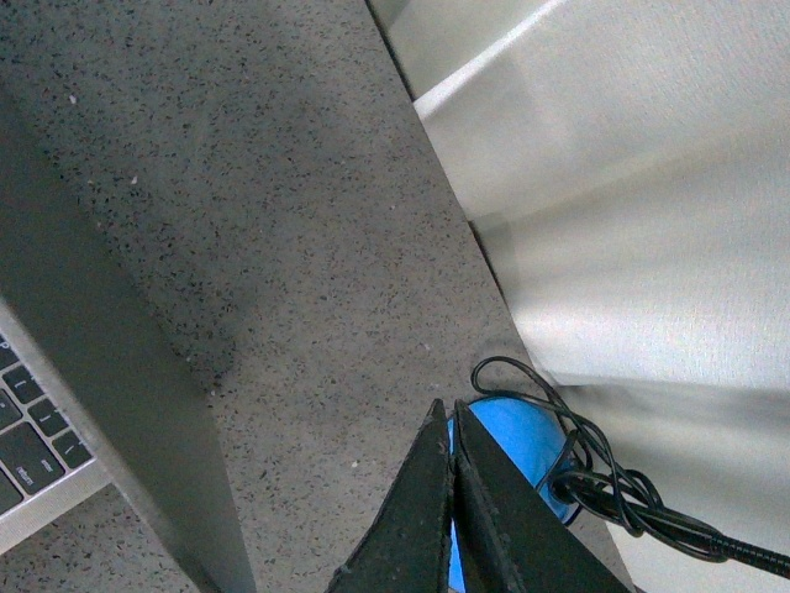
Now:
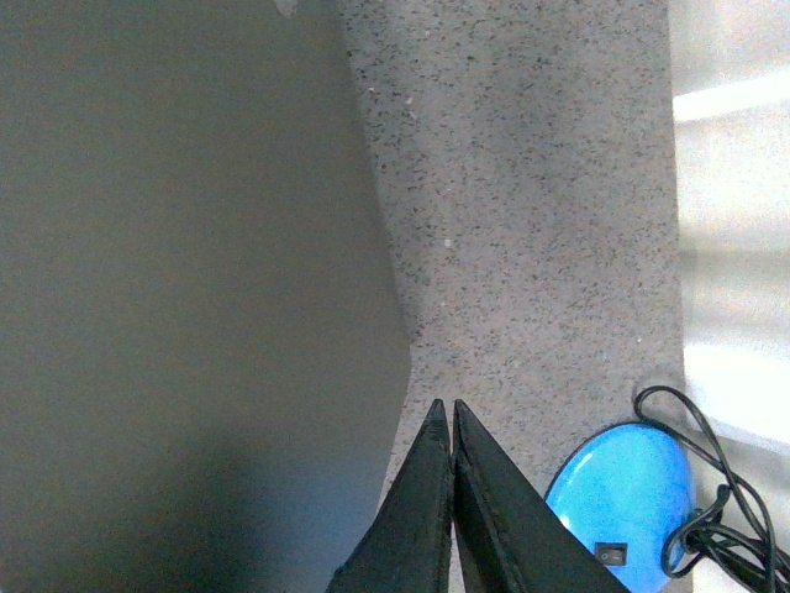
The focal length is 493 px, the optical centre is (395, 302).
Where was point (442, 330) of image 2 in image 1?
[241, 374]
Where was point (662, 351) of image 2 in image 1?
[487, 325]
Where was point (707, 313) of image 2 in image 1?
[522, 276]
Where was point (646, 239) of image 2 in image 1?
[430, 230]
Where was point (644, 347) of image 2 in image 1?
[467, 327]
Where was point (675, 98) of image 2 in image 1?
[416, 99]
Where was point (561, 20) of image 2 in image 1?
[268, 67]
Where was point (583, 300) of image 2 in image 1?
[383, 304]
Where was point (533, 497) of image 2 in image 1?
on the gripper
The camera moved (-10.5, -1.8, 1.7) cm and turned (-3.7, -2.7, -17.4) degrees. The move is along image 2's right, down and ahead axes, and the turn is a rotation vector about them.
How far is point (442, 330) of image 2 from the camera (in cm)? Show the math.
Match in image 1: (241, 374)
Lens distortion: small
With the camera's turn undone = (241, 374) rotated by (3.7, 2.7, 17.4) degrees = (257, 297)
Parallax in x = 257 - 442 = -185 px
Pixels from centre = 257 - 395 = -138 px
Depth = (focal length × move right - pixels from centre × move ahead) / parallax = (493 × (-10.5) - (-138) × 1.7) / (-185) = (-5176.5 - (-234.6)) / (-185) = -4941.9 / (-185) = 26.7 cm
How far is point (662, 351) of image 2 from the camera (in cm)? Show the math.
Match in image 1: (487, 325)
Lens distortion: small
With the camera's turn undone = (487, 325) rotated by (3.7, 2.7, 17.4) degrees = (504, 324)
Parallax in x = 504 - 662 = -158 px
Pixels from centre = 504 - 395 = 109 px
Depth = (focal length × move right - pixels from centre × move ahead) / parallax = (493 × (-10.5) - 109 × 1.7) / (-158) = (-5176.5 - 185.3) / (-158) = -5361.8 / (-158) = 33.9 cm
